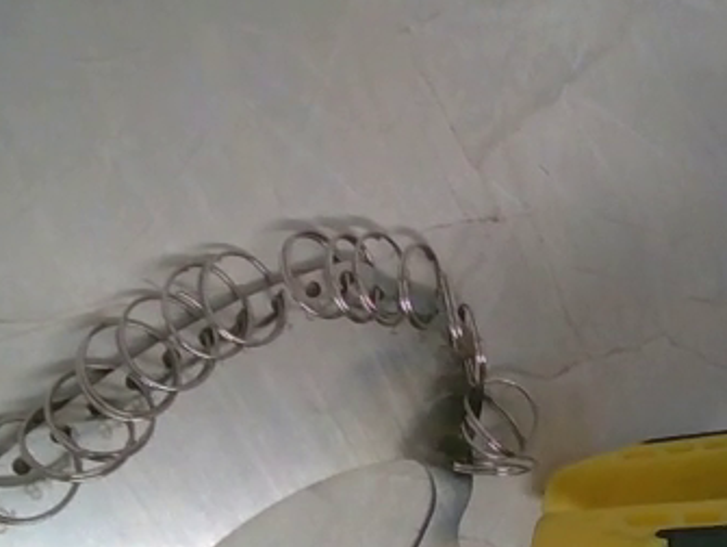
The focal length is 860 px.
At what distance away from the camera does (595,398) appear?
26.8 cm

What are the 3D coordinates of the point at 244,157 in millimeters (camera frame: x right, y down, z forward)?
(-28, -27, 202)

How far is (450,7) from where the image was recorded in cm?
23.0

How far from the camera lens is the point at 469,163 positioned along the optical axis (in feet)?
0.776

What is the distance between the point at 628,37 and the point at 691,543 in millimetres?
159

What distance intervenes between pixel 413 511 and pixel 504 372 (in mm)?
48

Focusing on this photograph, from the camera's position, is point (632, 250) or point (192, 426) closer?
point (192, 426)

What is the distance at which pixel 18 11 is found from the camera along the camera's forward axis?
175mm

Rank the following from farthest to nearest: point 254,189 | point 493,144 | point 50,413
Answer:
point 493,144 > point 254,189 > point 50,413

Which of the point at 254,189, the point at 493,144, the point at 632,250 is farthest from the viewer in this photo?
the point at 632,250

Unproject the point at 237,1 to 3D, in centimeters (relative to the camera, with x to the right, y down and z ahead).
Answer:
(-2.9, -6.3, 19.9)

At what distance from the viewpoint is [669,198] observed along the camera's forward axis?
281mm

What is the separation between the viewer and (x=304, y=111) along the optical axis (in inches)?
8.25

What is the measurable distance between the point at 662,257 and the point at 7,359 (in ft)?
0.665

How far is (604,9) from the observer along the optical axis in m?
0.261

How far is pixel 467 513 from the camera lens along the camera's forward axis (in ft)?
0.797

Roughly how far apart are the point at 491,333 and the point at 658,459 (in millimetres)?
59

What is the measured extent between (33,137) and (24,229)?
0.062ft

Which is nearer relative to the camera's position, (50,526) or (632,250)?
(50,526)

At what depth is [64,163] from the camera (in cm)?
18.1

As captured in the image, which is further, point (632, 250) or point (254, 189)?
point (632, 250)

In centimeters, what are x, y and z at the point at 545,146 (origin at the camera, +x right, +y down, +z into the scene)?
(5.4, -3.7, 25.1)

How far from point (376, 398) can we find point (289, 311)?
0.035 m
